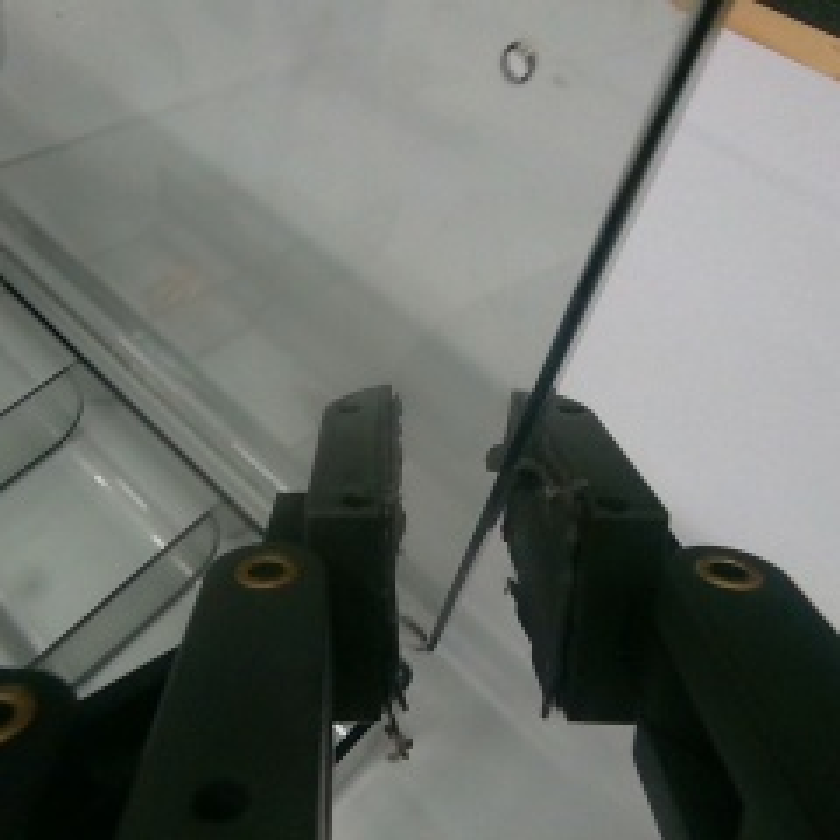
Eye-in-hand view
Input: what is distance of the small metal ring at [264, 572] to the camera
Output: 3.6 in
